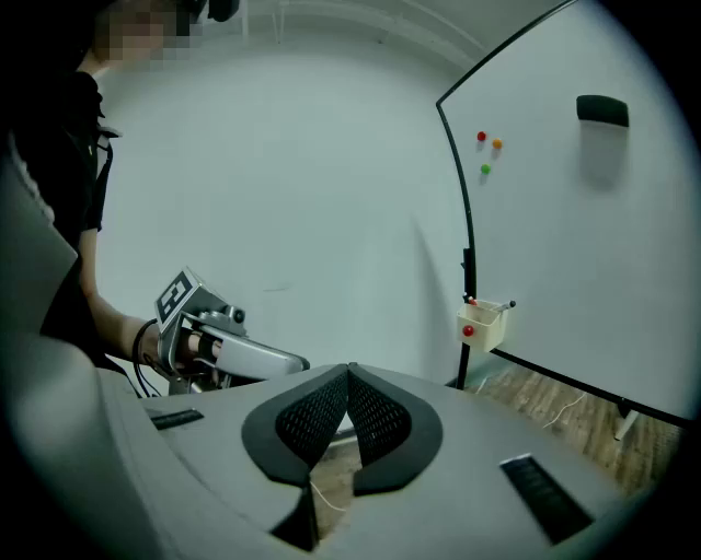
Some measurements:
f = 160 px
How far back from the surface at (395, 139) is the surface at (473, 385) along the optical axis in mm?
252 mm
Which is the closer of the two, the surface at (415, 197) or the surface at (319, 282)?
the surface at (319, 282)
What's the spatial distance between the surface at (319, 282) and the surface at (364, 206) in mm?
447 mm
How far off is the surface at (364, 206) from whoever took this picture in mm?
803 mm
